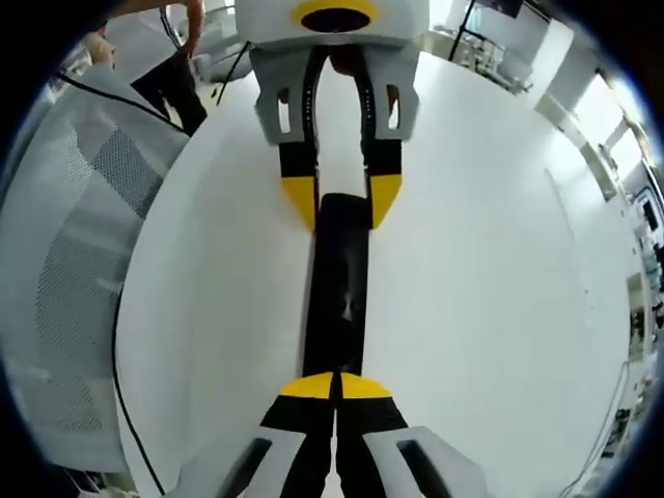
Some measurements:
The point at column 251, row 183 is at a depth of 18.0 cm.
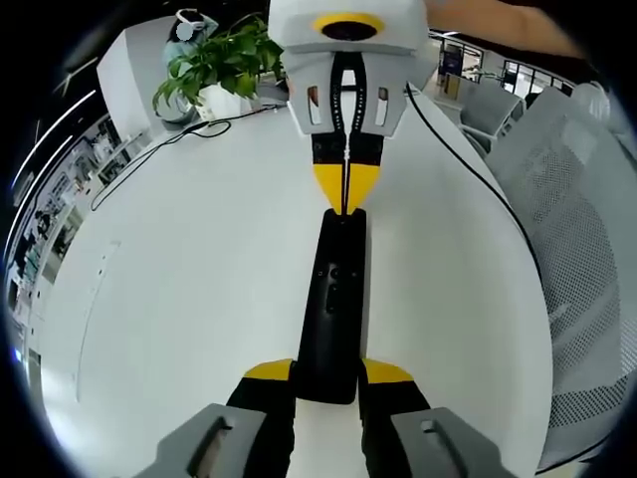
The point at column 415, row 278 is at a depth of 15.6 cm.
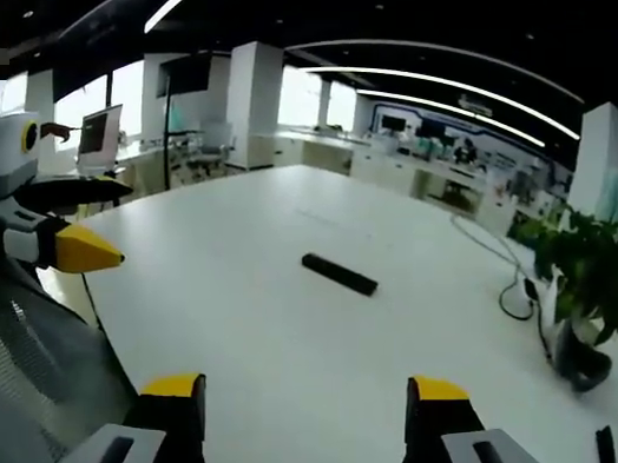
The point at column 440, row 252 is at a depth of 58.8 cm.
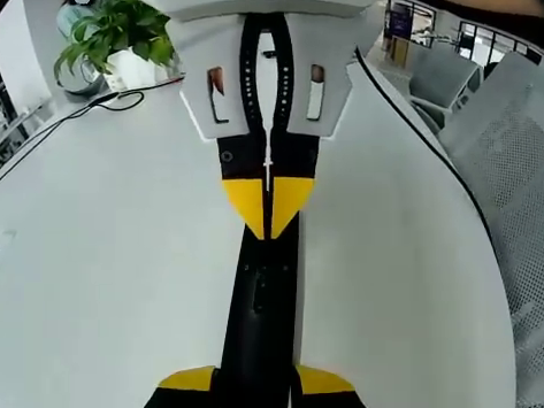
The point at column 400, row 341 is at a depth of 11.9 cm.
